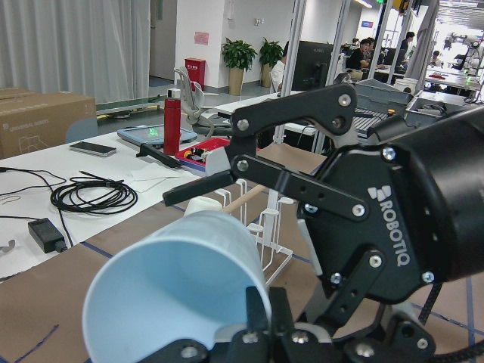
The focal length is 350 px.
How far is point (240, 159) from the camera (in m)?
0.167
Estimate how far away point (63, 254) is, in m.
0.672
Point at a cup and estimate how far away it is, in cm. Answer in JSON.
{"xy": [175, 285], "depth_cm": 20.4}
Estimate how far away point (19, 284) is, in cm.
58.6
